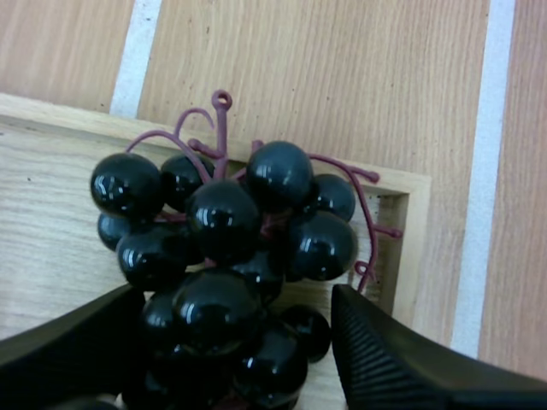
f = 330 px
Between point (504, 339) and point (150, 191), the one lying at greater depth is point (504, 339).
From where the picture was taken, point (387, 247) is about 0.133 meters away.
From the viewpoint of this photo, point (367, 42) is 0.150 meters away.
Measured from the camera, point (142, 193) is 0.095 meters away.
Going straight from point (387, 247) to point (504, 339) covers 0.069 meters.
